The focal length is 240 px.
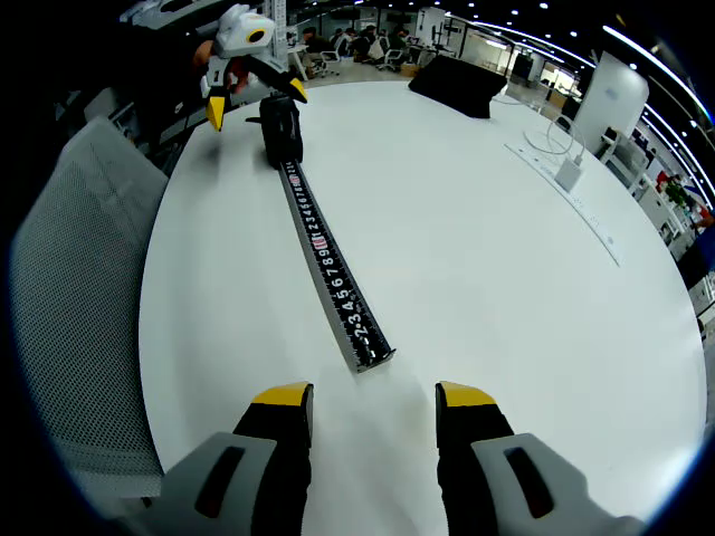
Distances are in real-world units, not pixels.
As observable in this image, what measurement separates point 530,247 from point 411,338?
6.49 inches

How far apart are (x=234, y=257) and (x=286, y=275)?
58 mm

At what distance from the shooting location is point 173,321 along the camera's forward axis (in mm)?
154

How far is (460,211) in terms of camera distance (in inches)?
8.85

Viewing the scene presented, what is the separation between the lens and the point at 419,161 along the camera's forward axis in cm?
27.2

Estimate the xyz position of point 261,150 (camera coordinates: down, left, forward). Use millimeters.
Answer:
(-182, 153, 289)

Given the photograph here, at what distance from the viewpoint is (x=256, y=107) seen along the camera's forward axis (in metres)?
0.415

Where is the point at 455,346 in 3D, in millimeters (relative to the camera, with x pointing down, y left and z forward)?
(51, -62, 154)

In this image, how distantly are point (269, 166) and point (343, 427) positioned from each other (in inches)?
11.40

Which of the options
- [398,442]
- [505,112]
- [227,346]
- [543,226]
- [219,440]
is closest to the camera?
[219,440]

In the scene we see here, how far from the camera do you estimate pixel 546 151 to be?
0.363 m

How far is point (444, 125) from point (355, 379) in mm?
417

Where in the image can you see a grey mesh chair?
(79,334)

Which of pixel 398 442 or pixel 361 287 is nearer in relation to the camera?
pixel 398 442

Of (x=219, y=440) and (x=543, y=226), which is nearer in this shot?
(x=219, y=440)

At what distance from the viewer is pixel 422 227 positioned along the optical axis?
21.1 centimetres

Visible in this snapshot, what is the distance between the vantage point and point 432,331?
0.525 feet

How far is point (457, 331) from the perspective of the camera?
16.0 centimetres
